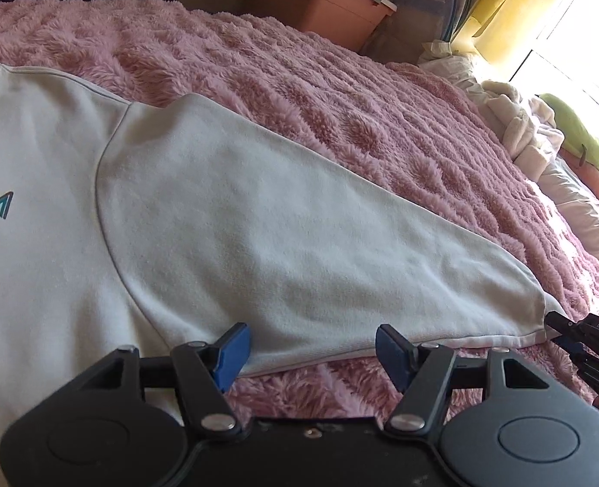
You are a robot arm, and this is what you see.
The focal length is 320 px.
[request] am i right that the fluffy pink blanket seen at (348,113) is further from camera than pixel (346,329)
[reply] yes
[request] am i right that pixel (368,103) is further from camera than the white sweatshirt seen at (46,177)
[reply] yes
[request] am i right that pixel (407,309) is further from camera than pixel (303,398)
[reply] yes
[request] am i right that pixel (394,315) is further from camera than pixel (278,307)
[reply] yes
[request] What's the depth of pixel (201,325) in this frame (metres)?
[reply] 0.140
